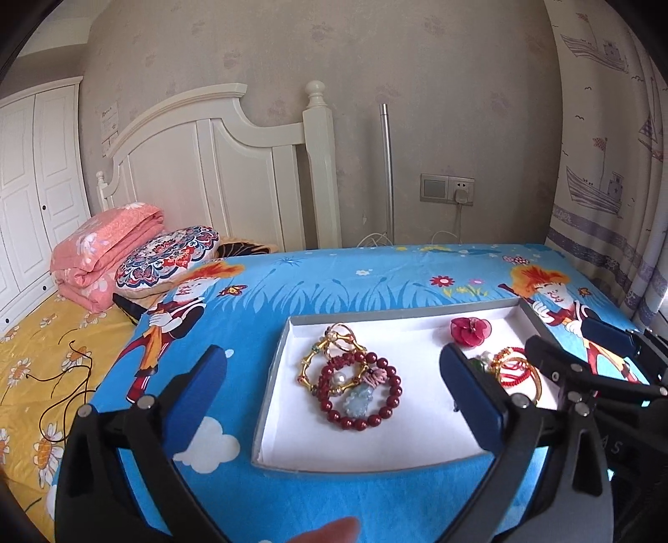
[request] Find the distance between point (284, 292) and the white tray at (275, 372). [mm] Format: JSON
[reply] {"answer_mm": 178}
[request] Kindly provide the distance between point (239, 474) and point (422, 72). [mm] Format: JSON
[reply] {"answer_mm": 910}
[request] Does the white tray at (275, 372) fall at a range of less than 140 mm from the camera? Format: JSON
[reply] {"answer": false}
[request] Can you tell how much farther the camera is from point (284, 292) than from point (492, 382), in mm? Format: JSON
[reply] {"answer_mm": 305}
[request] Q: distance between point (406, 208) and point (409, 114), in mm? Format: JSON
[reply] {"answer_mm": 297}
[request] From point (385, 57), how far is point (492, 382), in mm? Format: JSON
[reply] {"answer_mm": 836}
[request] depth of point (409, 114)
[mm] Format: JSON
[reply] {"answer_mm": 622}
[request] How far is point (385, 57) from where the picture was taken, in mm? Format: JSON
[reply] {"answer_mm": 547}
